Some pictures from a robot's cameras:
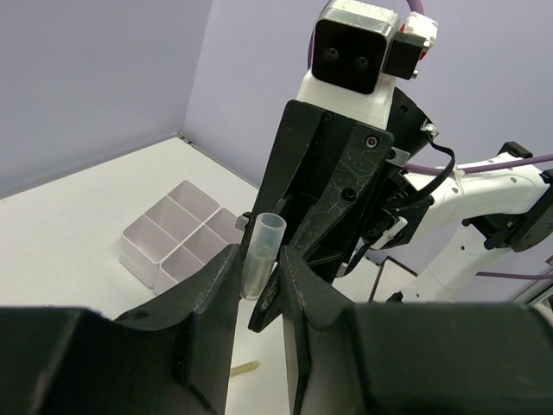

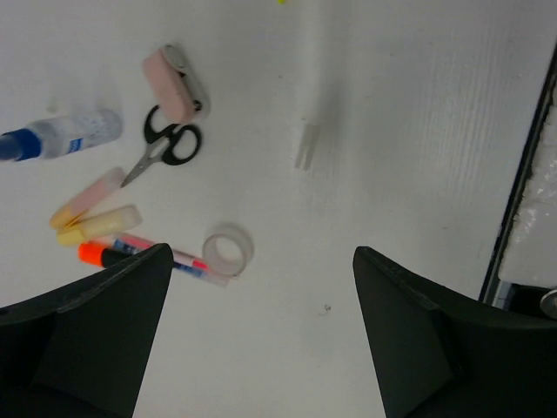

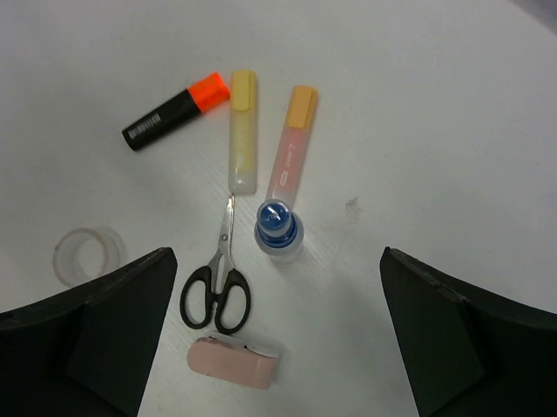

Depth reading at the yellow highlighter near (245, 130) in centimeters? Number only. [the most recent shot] 30.6
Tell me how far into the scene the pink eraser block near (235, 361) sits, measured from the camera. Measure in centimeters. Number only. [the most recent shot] 24.6
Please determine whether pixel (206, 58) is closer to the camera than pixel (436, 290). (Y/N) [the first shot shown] N
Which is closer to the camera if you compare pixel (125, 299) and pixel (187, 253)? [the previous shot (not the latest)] pixel (125, 299)
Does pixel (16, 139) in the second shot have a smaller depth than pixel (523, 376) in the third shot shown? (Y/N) N
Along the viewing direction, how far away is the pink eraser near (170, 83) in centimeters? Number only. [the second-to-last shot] 27.3
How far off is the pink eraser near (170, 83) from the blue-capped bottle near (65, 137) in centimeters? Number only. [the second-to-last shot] 9.8
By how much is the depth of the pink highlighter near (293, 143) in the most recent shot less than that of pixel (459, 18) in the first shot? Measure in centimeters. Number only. 33.1
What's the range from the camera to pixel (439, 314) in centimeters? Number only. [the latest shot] 9.3
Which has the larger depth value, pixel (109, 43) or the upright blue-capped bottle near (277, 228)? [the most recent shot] pixel (109, 43)
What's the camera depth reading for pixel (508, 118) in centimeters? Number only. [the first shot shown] 66.5
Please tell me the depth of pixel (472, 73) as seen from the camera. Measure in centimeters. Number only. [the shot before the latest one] 24.7
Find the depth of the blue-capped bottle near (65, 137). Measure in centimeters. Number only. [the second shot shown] 27.8
